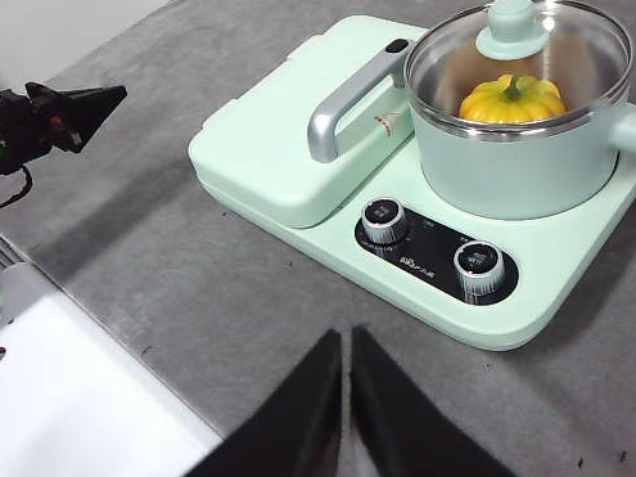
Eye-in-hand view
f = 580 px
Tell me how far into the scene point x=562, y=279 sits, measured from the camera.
Approx. 15 in
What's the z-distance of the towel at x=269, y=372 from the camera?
No towel visible
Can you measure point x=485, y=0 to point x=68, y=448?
Approx. 27 in
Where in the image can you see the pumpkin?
x=513, y=99
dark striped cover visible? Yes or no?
No
